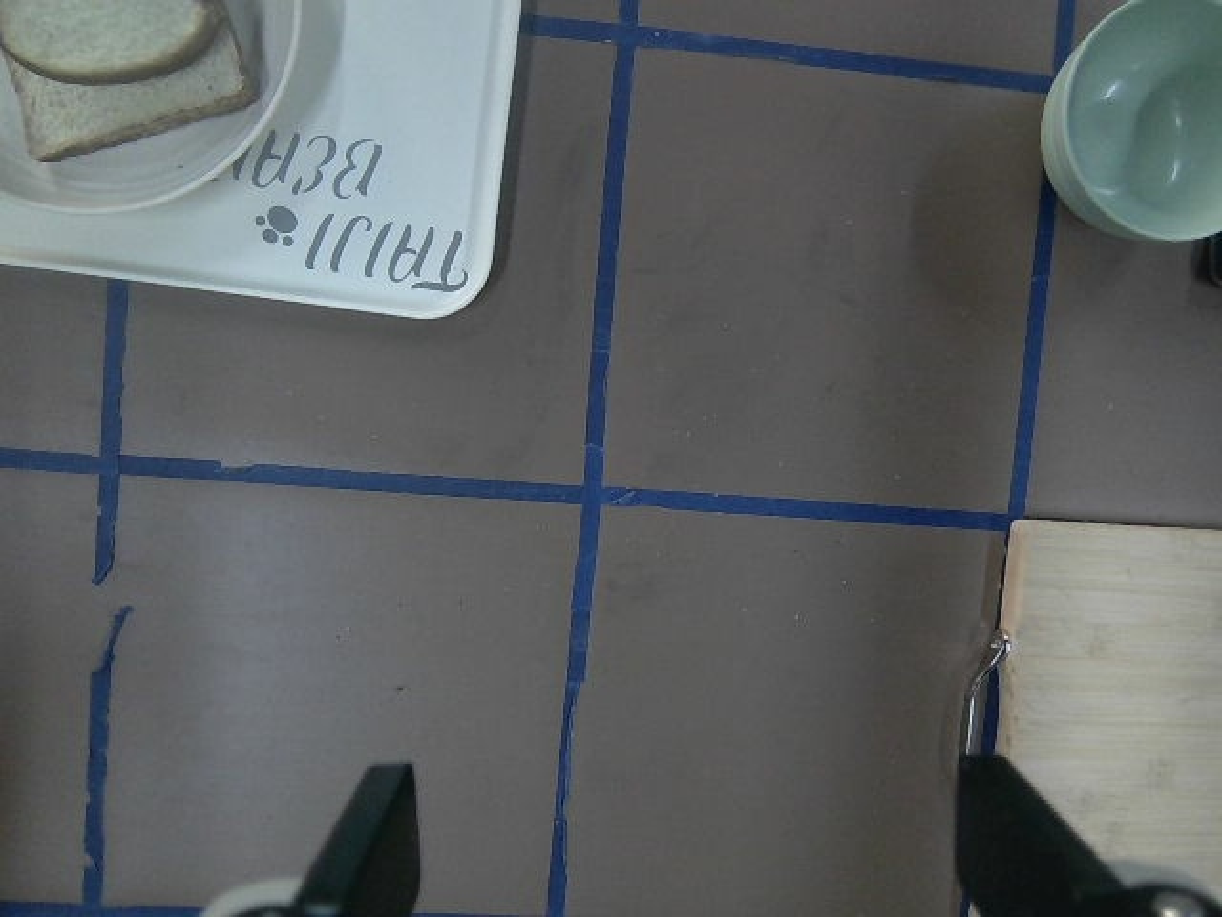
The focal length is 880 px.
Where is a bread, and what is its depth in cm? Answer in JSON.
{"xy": [69, 119], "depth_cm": 43.1}
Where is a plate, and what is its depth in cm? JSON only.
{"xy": [155, 170], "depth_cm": 43.8}
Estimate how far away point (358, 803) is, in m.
0.130
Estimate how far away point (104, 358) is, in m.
0.440
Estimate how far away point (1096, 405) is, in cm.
49.1
